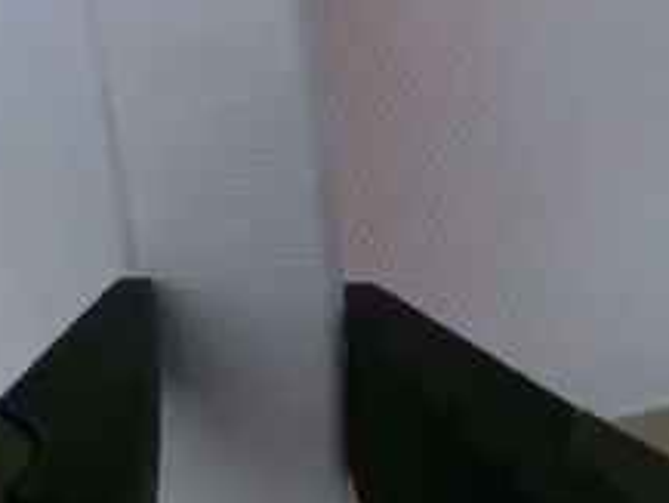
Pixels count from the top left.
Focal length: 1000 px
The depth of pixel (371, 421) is 96 mm.
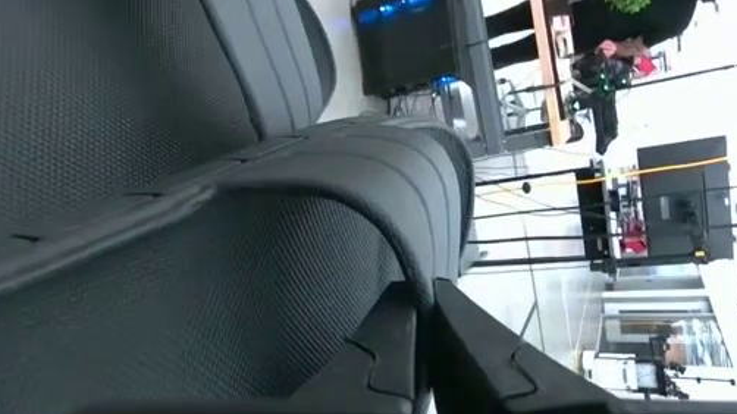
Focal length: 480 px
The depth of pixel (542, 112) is 2395 mm.
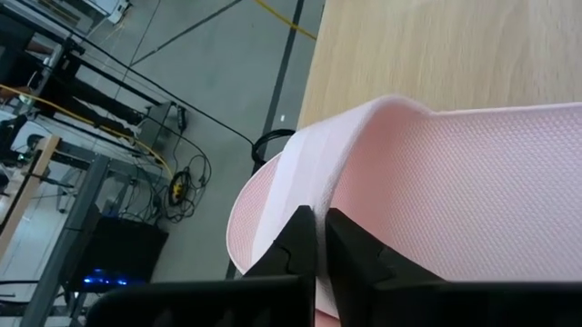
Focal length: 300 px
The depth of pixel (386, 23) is 213 mm.
